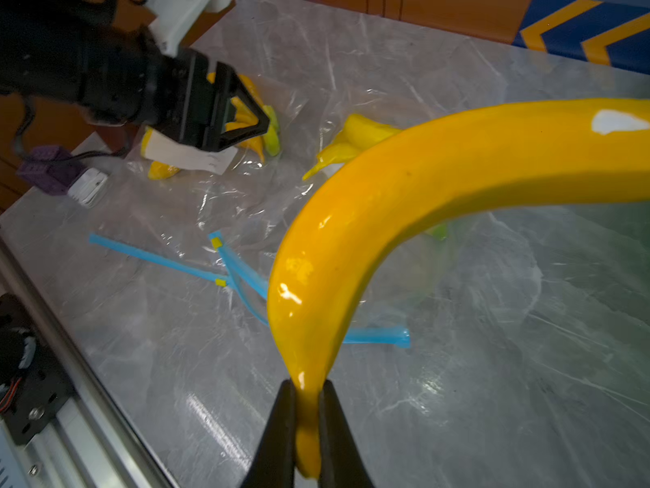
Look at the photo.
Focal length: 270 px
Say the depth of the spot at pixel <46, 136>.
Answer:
47 cm
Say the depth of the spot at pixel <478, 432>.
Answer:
26 cm
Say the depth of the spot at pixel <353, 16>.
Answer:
54 cm
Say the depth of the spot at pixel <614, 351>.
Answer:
27 cm
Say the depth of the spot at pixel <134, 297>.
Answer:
35 cm
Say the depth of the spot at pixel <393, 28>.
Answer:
51 cm
